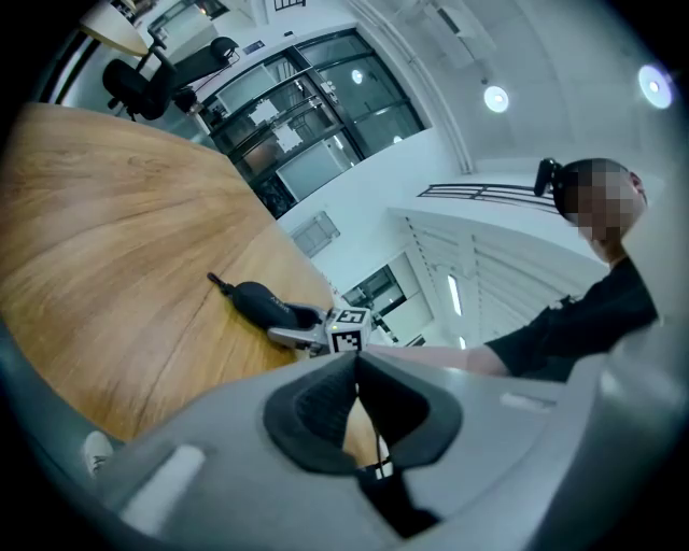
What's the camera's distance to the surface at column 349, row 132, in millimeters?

Estimated at 2911 millimeters.

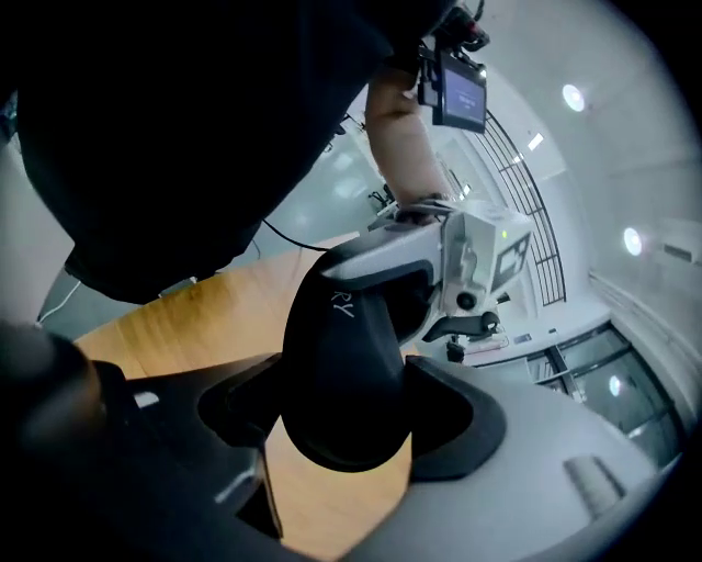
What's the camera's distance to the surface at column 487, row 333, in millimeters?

Estimated at 1263 millimeters.

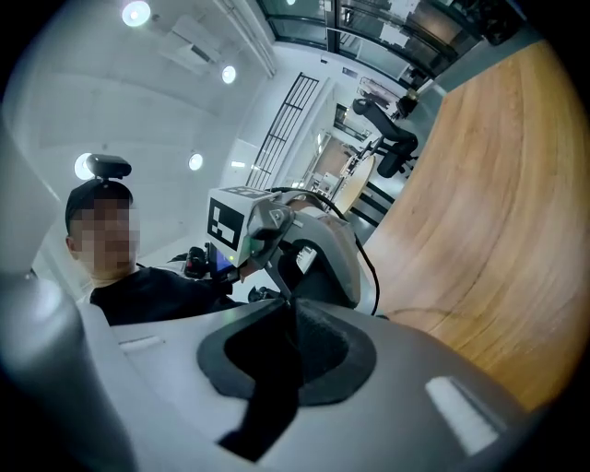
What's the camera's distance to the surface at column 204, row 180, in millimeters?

Estimated at 4660 millimeters.

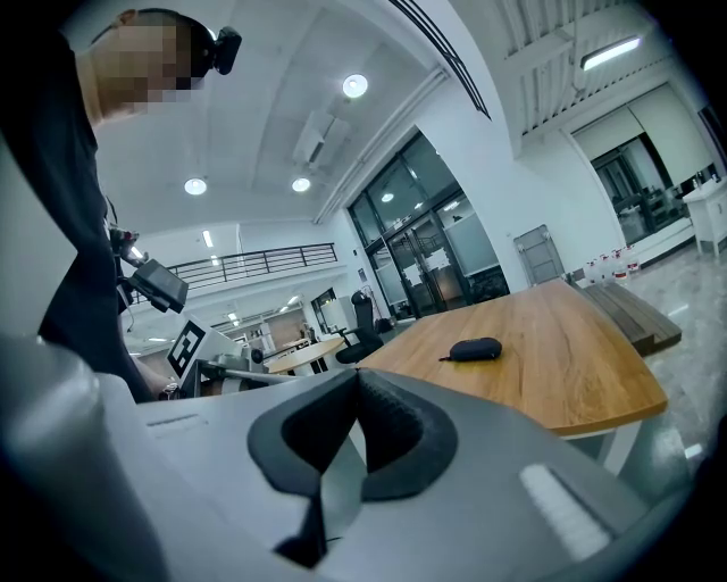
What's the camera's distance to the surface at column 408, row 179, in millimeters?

Estimated at 4096 millimeters.

